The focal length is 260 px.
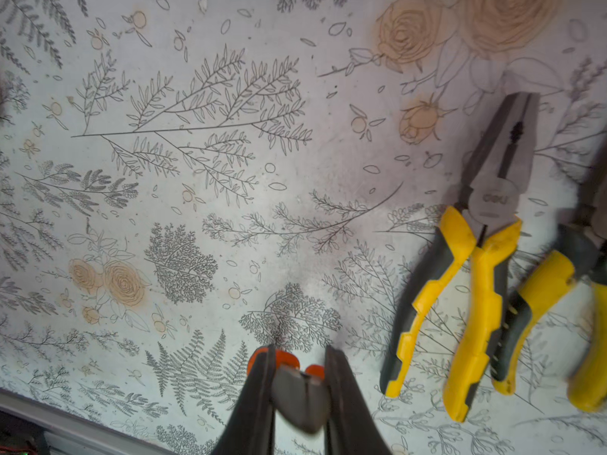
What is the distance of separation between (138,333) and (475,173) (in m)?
0.27

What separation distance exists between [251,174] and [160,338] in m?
0.16

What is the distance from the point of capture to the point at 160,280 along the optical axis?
0.20 metres

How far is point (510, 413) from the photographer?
174mm

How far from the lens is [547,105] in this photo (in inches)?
4.75

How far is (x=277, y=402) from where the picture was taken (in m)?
0.07

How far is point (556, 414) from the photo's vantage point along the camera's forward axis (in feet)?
0.55

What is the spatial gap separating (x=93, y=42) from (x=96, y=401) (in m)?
0.31

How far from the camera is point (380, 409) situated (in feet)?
0.64

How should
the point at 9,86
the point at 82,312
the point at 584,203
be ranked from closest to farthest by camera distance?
the point at 584,203
the point at 9,86
the point at 82,312

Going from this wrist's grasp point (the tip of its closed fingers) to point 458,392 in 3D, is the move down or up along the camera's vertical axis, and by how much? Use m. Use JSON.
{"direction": "down", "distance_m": 0.044}

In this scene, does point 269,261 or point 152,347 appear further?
point 152,347

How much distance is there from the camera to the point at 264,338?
19.6 cm

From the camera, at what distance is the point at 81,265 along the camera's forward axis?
0.692 ft

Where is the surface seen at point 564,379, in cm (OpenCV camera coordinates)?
(15.6, 8.5, 16.0)

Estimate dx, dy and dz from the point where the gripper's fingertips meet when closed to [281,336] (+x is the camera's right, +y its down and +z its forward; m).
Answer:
(-0.015, 0.026, 0.095)

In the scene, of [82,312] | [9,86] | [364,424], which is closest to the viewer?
[364,424]

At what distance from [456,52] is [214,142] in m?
0.14

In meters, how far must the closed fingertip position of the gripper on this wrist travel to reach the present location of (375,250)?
0.09

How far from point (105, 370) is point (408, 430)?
278mm

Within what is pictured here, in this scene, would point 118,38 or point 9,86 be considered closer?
point 118,38

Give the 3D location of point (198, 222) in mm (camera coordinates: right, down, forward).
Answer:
(-73, -3, 176)

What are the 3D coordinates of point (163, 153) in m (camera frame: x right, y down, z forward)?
(-0.092, -0.045, 0.165)

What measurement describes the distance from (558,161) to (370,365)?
0.15 metres

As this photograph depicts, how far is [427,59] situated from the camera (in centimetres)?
12.3

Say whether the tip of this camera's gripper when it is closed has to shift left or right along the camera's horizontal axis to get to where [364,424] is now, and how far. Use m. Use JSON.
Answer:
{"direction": "right", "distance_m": 0.017}

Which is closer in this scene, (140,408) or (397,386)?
(397,386)
